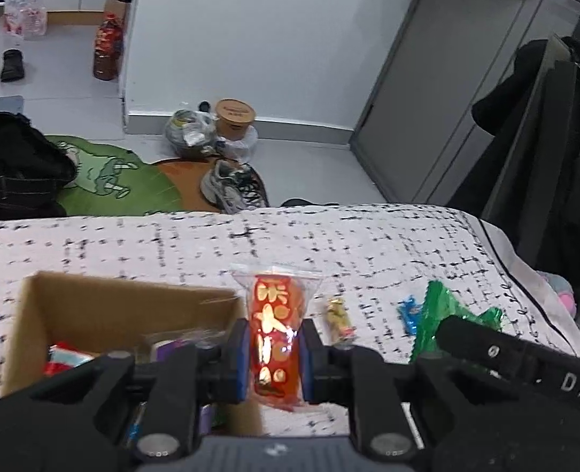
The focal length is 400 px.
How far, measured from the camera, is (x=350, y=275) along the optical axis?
0.447m

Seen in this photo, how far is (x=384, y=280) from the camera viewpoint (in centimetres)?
46.4

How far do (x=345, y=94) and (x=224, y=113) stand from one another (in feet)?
1.742

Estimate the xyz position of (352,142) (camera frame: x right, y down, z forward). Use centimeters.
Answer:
(27.2, -40.2, 167.8)

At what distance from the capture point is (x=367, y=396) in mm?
78

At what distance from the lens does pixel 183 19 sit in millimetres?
1113

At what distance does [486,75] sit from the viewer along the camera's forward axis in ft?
3.420

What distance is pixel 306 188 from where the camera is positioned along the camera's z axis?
140.4cm

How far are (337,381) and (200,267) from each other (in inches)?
12.72

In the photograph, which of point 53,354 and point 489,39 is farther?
point 489,39

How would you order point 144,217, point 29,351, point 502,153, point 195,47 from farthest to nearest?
point 195,47
point 502,153
point 144,217
point 29,351

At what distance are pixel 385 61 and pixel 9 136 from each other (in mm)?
1339

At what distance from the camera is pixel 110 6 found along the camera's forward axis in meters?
1.471

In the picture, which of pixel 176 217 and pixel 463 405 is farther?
pixel 176 217

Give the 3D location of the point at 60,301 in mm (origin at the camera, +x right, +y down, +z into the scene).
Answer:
(-166, 47, 251)

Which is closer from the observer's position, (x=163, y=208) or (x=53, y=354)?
(x=53, y=354)

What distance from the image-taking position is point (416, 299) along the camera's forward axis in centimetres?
44.8

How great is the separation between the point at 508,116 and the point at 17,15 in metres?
2.278

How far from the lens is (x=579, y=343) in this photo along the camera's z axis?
0.447 m

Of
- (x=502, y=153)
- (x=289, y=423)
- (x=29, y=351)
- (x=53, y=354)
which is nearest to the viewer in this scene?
(x=29, y=351)

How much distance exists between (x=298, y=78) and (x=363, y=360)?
1442mm

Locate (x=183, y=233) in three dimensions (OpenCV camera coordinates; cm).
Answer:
(-11.5, -0.3, 42.0)

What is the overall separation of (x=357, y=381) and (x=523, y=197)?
2.058ft
